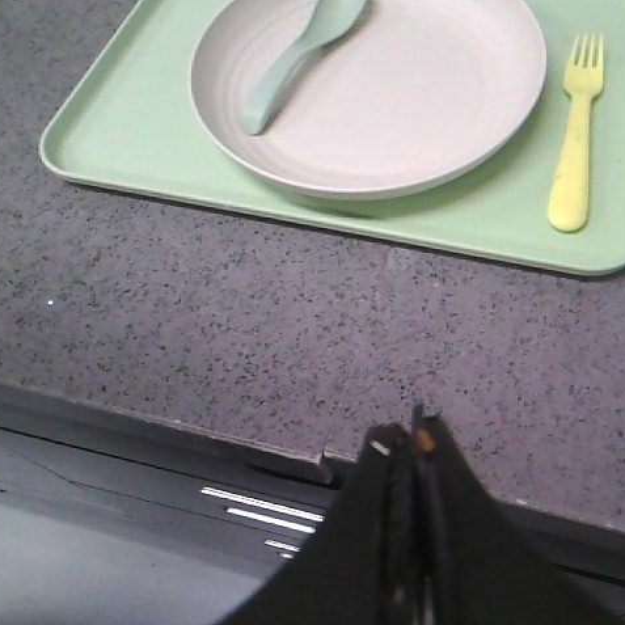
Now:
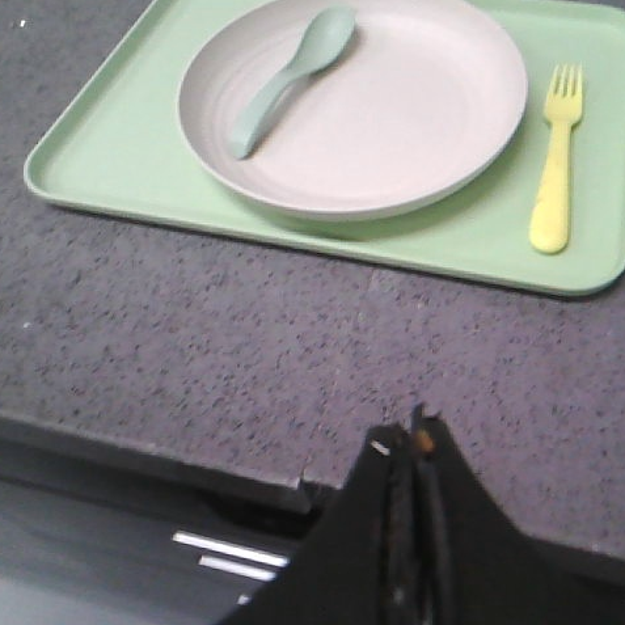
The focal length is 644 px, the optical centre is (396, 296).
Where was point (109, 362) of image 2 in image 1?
[133, 339]
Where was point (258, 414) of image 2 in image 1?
[279, 392]
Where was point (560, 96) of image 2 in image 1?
[580, 66]
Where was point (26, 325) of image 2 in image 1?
[51, 303]
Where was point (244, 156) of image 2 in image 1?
[258, 132]
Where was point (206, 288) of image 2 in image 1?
[224, 267]
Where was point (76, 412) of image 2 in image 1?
[103, 388]
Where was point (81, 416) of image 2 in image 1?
[109, 392]
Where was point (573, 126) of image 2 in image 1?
[593, 98]
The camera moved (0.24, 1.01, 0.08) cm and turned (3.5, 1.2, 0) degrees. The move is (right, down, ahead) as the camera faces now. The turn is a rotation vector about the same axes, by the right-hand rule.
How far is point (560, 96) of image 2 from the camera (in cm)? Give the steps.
Same point in image 1: (580, 66)
Lens distortion: small
Without the rotation = (580, 66) rotated by (-3.5, -1.2, 0) degrees = (562, 111)
Shift in y = 111 - 96 = 15 px
Pixels from centre = 111 - 296 = -185 px
Depth = (focal length * move down - pixels from centre * move ahead) / shift = (644 * 1.01 - (-185) * 0.08) / 15 = (650.44 - (-14.8)) / 15 = 665.24 / 15 = 44.3 cm
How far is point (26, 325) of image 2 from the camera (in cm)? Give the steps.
Same point in image 1: (51, 303)
Lens distortion: small
Without the rotation = (51, 303) rotated by (-3.5, -1.2, 0) degrees = (33, 343)
Shift in y = 343 - 325 = 18 px
Pixels from centre = 343 - 296 = 47 px
Depth = (focal length * move down - pixels from centre * move ahead) / shift = (644 * 1.01 - 47 * 0.08) / 18 = (650.44 - 3.76) / 18 = 646.68 / 18 = 35.9 cm
